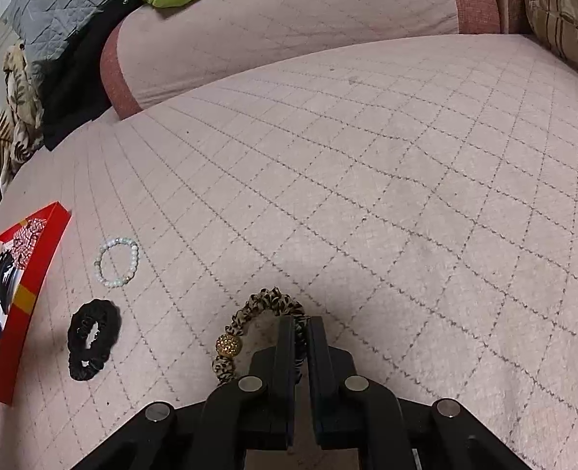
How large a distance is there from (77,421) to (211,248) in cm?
17.5

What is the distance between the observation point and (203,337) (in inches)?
6.60

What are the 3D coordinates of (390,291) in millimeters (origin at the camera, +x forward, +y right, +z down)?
(150, 54, 30)

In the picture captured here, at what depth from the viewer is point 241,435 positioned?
0.064 meters

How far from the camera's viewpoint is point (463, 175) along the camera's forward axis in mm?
179

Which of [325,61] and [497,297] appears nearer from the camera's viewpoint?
[497,297]

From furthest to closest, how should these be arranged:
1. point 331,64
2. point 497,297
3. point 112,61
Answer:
point 112,61, point 331,64, point 497,297

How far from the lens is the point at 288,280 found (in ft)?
0.573

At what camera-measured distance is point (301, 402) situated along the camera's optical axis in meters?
0.129

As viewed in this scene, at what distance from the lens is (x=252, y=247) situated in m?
0.199

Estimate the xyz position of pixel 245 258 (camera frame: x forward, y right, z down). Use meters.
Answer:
(0.196, -0.029, 0.015)

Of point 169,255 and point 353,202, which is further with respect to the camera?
point 169,255

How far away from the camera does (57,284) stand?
248 mm

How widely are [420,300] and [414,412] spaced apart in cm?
8.4

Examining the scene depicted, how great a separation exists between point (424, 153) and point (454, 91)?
0.114 metres

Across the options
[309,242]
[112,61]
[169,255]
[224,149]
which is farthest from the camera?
[112,61]

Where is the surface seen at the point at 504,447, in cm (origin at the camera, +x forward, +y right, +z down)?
(4.3, 5.1, 5.0)

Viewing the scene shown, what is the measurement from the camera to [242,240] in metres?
0.206

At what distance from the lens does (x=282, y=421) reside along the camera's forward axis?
0.066 m

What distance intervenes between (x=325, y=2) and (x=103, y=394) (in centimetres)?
55.3

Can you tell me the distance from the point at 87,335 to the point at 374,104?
330 millimetres

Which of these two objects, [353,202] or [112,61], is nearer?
[353,202]

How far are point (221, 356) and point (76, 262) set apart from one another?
0.715 ft
